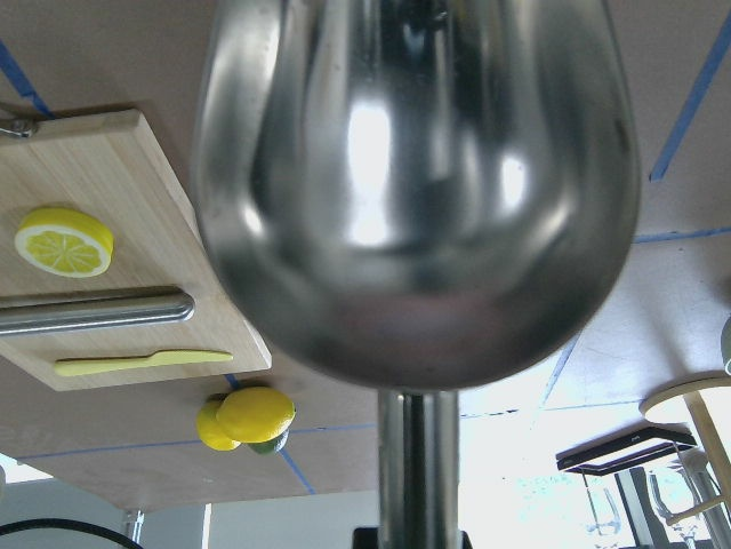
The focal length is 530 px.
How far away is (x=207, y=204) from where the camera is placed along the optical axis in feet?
0.37

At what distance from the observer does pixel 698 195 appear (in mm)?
406

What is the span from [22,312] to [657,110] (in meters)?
0.49

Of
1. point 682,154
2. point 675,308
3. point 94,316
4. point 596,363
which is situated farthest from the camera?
point 596,363

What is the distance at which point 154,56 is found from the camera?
0.28 metres

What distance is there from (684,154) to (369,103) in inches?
14.12

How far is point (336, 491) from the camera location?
1111 millimetres

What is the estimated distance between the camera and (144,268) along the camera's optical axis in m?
0.41

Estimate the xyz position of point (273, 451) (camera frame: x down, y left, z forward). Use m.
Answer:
(0.229, 0.120, 0.679)

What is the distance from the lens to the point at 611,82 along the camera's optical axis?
11.0 cm

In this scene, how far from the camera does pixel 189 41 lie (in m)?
0.28

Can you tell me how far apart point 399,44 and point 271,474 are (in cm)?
98.4

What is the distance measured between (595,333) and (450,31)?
1.837 ft

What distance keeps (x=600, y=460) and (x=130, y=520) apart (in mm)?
956

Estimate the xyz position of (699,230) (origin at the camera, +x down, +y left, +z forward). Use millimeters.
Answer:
(-36, -280, 443)

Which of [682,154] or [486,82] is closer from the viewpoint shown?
[486,82]

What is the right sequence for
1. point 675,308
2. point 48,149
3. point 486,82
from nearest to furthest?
1. point 486,82
2. point 48,149
3. point 675,308

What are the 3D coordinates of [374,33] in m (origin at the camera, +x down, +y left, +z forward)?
(-0.043, -0.001, 0.095)

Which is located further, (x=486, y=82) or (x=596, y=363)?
(x=596, y=363)

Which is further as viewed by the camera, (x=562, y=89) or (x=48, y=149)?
(x=48, y=149)

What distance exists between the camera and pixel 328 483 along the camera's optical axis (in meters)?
1.05

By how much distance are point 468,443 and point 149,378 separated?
0.55 metres

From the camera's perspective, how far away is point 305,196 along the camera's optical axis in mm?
99
